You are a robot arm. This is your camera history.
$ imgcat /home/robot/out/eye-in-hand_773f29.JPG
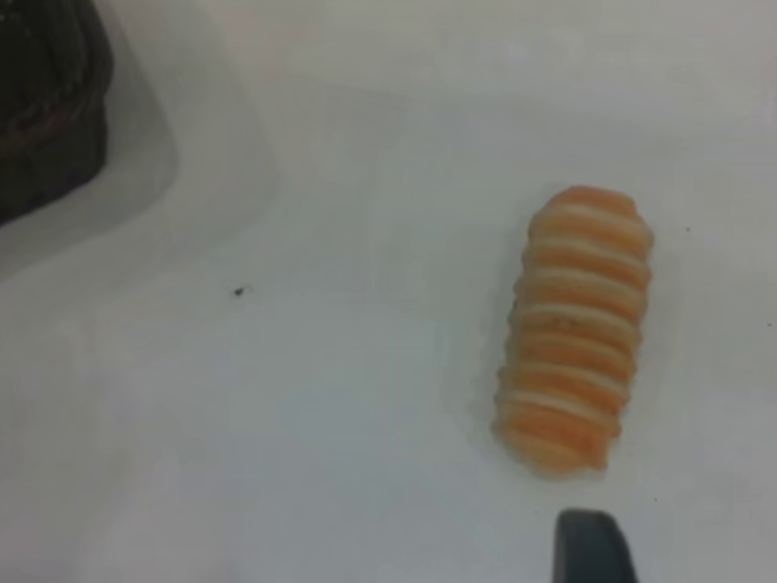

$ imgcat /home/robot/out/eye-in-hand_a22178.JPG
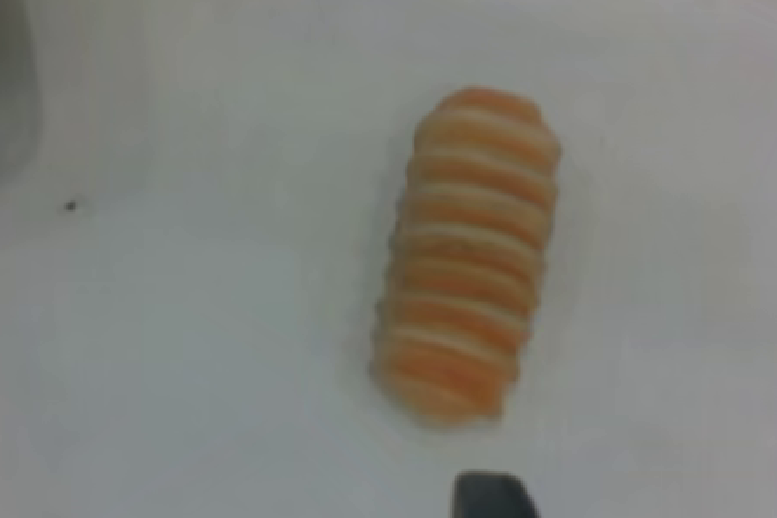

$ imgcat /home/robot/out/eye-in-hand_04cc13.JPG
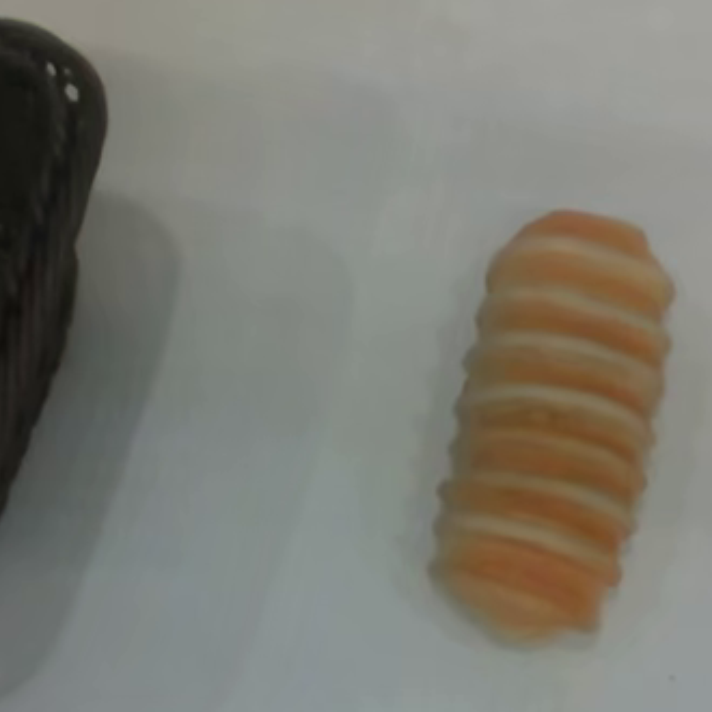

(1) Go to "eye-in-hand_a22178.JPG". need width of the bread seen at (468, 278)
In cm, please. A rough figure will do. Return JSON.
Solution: {"estimate_cm": 6}
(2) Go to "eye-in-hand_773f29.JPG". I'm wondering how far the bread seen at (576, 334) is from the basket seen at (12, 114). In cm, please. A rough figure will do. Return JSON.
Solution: {"estimate_cm": 30}
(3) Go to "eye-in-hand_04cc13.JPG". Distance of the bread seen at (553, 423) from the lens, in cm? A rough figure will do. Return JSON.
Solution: {"estimate_cm": 41}
